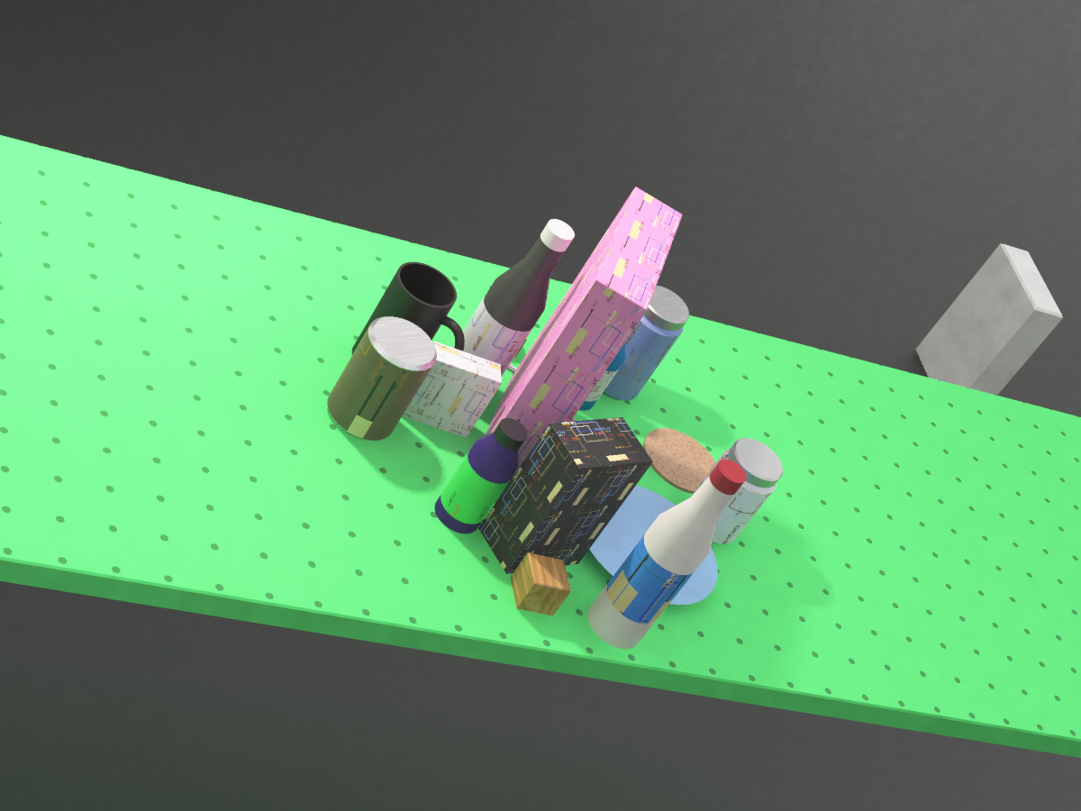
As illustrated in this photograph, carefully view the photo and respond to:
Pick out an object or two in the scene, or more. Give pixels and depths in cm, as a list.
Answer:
- block (540, 584): 202.5 cm
- box (591, 320): 201.3 cm

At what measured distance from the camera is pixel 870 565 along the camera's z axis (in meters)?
2.380

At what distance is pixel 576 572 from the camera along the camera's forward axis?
2127 millimetres

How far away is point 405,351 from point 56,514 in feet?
1.285

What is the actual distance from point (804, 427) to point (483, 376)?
53.3 centimetres

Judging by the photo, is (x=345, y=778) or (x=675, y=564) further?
(x=345, y=778)

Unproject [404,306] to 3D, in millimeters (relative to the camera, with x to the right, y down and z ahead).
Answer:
(-137, -100, 2134)

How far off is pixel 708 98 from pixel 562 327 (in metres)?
2.419

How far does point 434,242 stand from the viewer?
3.529 meters

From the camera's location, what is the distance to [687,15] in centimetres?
461.2

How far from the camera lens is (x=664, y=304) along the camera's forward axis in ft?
7.589

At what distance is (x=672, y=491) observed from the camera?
7.549 ft

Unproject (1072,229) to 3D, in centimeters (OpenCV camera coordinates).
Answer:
(120.3, -39.8, 477.6)

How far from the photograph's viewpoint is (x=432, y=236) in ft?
11.615

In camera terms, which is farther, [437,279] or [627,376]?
[627,376]

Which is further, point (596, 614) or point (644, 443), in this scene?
point (644, 443)

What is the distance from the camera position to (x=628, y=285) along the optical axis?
79.01 inches

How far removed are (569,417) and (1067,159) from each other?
128.42 inches
